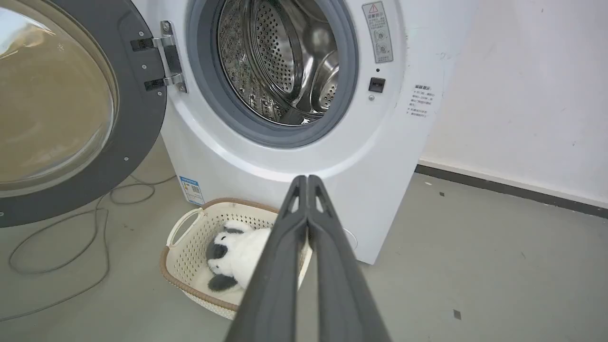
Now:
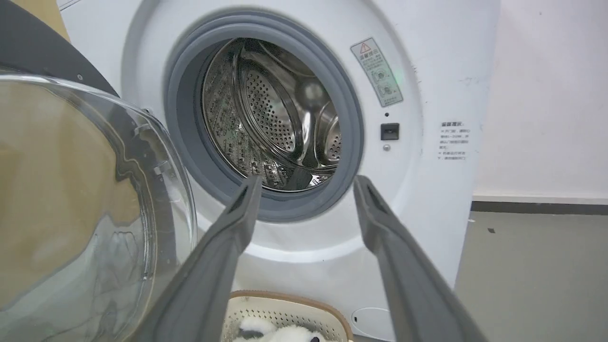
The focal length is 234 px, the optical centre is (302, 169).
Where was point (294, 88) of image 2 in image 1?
[303, 29]
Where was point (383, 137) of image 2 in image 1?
[370, 89]
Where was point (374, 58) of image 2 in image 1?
[379, 19]
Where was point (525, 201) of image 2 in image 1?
[477, 177]
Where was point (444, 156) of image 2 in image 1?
[411, 112]
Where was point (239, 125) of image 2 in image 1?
[243, 56]
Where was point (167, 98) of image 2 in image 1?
[190, 14]
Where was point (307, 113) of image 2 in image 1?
[310, 57]
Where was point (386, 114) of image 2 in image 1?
[377, 69]
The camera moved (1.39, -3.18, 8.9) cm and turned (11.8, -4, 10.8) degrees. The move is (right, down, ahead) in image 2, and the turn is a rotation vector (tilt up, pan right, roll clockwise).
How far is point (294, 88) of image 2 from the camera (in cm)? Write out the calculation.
Match in image 1: (303, 29)
Lens distortion: small
Corrected for the turn = (303, 29) rotated by (-11.8, 4, -10.8) degrees = (299, 88)
Disparity in x = 299 − 294 = 5 px, too small to triangulate
Depth ≈ 71.0 cm
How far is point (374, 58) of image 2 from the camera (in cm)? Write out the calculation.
Match in image 1: (379, 19)
Lens distortion: small
Corrected for the turn = (379, 19) rotated by (-11.8, 4, -10.8) degrees = (365, 66)
Disparity in x = 365 − 374 = -9 px, too small to triangulate
Depth ≈ 26.9 cm
